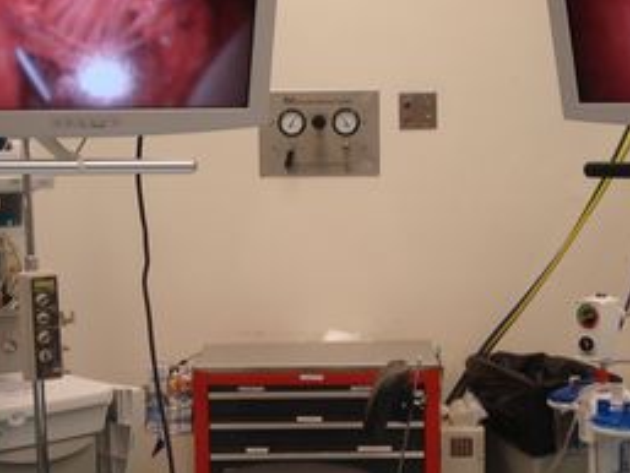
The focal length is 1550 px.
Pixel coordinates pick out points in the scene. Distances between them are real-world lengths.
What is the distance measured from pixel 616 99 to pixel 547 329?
2.14 meters

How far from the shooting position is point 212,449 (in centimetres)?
423

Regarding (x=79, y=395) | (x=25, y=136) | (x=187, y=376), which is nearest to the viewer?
(x=25, y=136)

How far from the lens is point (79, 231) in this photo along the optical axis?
4746 mm

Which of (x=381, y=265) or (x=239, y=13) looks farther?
(x=381, y=265)

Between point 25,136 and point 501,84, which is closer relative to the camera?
point 25,136

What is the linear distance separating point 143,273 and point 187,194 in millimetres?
276

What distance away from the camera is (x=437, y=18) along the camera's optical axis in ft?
15.4

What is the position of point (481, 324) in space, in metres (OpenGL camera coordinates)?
(0.51, -0.27, -4.75)

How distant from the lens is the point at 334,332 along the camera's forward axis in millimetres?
4725

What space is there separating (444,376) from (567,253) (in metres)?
0.52

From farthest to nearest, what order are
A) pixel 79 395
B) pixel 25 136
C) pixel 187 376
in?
pixel 187 376
pixel 79 395
pixel 25 136

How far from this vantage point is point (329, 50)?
15.4ft

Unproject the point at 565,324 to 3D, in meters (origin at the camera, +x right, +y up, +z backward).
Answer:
(0.76, -0.27, -4.73)

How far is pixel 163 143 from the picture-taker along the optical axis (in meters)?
4.71

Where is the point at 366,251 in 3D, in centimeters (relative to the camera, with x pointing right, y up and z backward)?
(16, -5, -474)

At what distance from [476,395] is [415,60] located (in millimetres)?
1040

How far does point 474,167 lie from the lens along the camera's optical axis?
186 inches

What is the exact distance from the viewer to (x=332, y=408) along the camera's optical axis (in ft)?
13.8

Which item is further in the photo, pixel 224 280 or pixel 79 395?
pixel 224 280

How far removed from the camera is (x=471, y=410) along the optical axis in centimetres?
432

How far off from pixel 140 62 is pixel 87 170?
0.20 m

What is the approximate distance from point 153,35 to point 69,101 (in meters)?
0.17
